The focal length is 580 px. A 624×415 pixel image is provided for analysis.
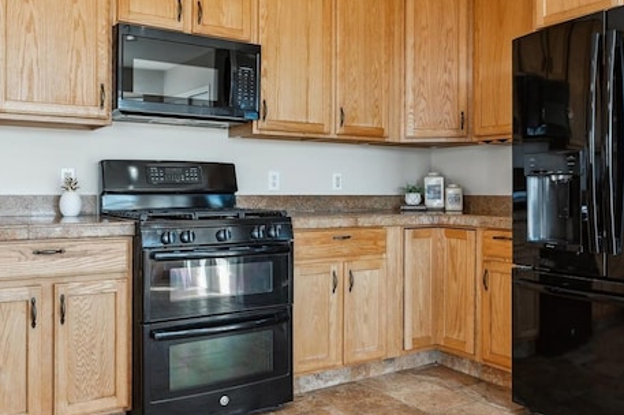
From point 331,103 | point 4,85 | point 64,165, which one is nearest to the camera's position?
point 4,85

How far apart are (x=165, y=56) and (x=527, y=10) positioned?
196 cm

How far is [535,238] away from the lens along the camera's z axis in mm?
2684

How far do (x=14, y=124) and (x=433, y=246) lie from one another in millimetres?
2314

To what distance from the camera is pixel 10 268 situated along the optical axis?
215 cm

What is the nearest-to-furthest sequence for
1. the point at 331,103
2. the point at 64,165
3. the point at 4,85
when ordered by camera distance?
the point at 4,85, the point at 64,165, the point at 331,103

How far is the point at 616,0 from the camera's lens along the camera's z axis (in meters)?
2.49

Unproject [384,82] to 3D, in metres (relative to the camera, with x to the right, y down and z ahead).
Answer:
(0.43, -0.75, 3.54)

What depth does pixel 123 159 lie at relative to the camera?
9.67ft

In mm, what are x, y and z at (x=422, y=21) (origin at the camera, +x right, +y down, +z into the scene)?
(670, -1135, 3586)

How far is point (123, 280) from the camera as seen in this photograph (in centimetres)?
241

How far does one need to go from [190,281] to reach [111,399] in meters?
0.58

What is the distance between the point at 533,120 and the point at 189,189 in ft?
5.62

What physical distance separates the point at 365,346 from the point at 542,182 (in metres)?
1.27

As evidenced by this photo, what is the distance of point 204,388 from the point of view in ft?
8.35

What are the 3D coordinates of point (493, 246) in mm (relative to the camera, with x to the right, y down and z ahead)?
(950, 203, 3146)

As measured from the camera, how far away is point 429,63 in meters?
3.58

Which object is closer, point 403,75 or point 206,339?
point 206,339

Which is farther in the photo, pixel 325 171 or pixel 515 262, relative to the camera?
pixel 325 171

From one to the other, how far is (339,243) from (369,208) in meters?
0.85

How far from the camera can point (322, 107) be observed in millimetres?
3299

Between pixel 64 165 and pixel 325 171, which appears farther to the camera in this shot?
pixel 325 171

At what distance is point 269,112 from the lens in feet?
10.2
